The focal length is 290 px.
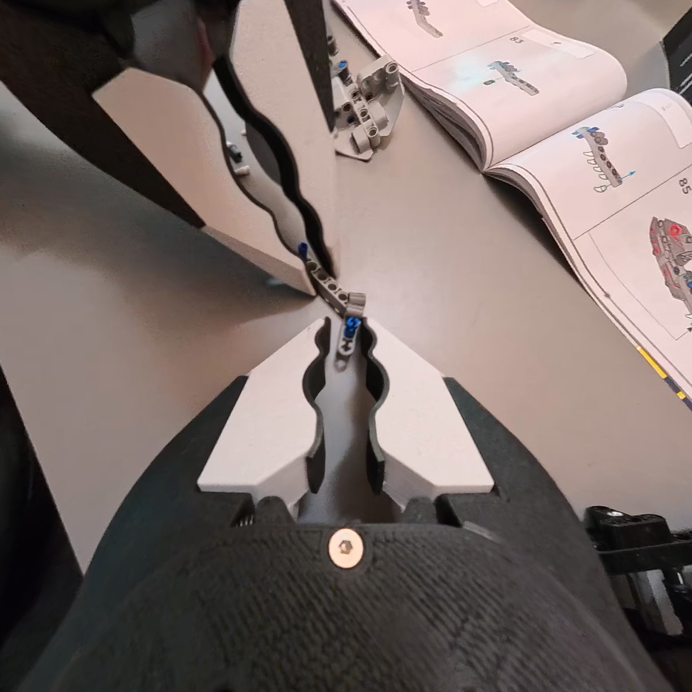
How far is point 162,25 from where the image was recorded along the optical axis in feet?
0.284

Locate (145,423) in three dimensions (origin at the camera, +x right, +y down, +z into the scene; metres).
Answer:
(-0.096, 0.037, 0.139)

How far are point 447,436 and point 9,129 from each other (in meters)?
0.304

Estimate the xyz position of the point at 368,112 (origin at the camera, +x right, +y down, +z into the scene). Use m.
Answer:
(0.014, -0.147, 0.182)

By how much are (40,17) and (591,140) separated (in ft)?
0.815

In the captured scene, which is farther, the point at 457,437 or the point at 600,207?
the point at 600,207

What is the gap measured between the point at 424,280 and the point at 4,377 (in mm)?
222

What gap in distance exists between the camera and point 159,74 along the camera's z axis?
0.298ft

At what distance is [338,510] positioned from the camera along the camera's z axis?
5.22 inches

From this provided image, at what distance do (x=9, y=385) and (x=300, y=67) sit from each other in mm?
191

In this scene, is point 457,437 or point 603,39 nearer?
point 457,437

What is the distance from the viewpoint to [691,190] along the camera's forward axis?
182mm

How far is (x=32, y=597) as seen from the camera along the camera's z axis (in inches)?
4.78

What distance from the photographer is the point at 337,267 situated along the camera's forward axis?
6.08 inches

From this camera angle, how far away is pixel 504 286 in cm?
16.7

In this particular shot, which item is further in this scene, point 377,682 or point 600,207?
point 600,207

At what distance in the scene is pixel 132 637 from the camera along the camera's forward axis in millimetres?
40
